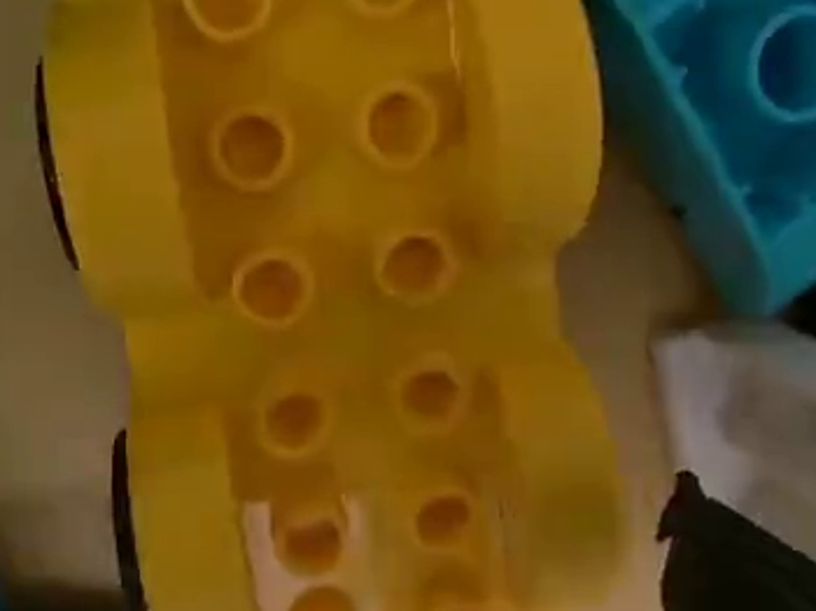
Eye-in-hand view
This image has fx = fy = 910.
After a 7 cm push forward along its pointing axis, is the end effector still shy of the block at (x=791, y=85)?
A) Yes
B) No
B)
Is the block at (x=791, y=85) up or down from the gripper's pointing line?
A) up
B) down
A)
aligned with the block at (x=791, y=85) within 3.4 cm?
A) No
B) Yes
A)
